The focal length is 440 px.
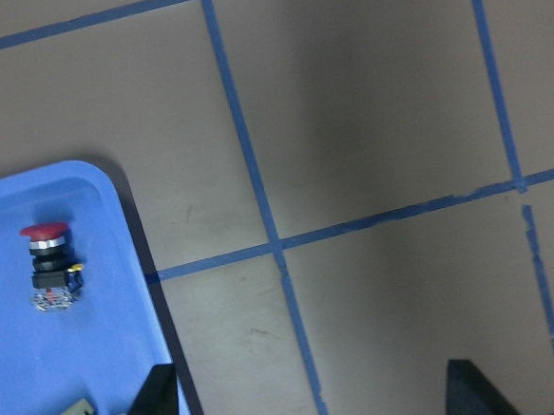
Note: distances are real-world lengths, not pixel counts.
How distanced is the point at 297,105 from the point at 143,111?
0.130m

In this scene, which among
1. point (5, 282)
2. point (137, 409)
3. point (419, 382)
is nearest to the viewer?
point (137, 409)

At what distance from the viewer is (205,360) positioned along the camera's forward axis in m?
0.385

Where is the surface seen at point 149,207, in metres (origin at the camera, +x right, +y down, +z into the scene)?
(-0.107, 0.000, 0.370)

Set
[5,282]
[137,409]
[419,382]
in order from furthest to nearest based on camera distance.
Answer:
[419,382] > [5,282] > [137,409]

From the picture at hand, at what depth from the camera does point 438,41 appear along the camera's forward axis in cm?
37.5

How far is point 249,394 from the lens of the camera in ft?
1.276

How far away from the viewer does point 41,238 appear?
345 millimetres

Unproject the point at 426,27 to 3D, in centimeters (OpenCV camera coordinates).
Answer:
(12.7, -15.3, 37.4)

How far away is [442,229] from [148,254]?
0.255 m

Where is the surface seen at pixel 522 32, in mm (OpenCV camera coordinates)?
(208, -148, 373)

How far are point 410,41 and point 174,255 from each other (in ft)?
0.892

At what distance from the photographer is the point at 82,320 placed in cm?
36.8

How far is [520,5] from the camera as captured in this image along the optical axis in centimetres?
37.1

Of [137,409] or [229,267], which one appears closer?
[137,409]

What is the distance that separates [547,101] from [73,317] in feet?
1.453

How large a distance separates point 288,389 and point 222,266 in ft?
0.411

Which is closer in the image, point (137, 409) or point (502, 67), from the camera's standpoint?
point (137, 409)

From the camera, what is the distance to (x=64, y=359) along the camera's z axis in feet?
1.212

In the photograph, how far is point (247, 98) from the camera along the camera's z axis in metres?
0.373

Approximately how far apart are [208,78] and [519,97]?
10.44 inches

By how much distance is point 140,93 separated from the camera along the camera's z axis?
368 mm

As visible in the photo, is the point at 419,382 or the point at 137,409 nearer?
the point at 137,409
